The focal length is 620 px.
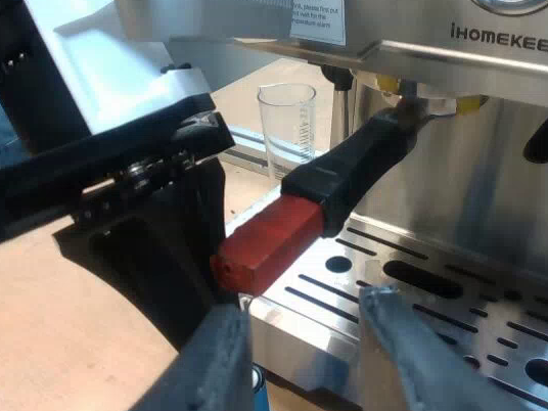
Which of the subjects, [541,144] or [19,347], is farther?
[19,347]

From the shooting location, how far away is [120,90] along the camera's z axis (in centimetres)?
21.8

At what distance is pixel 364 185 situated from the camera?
0.888 feet

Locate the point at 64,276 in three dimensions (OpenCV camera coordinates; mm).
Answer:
(-176, 60, 535)

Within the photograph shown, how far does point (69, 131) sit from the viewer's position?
216 mm

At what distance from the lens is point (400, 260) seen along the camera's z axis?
16.95 inches

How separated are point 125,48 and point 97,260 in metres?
0.08

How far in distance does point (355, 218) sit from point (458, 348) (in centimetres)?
14.3

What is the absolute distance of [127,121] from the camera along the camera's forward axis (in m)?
0.21

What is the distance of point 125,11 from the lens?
0.20 metres

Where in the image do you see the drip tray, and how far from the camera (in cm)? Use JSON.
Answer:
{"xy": [447, 298], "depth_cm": 39.7}

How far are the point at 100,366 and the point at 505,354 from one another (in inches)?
10.69

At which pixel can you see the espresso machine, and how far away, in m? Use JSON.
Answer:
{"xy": [488, 138], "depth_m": 0.382}

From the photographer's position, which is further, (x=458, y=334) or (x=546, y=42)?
(x=458, y=334)

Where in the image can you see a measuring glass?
(286, 128)

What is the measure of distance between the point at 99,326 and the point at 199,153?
0.818ft

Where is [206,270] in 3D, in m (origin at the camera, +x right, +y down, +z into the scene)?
(-0.025, 0.024, 0.234)

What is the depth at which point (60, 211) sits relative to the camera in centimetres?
20.1

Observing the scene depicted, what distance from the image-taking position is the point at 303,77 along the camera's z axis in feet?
2.83
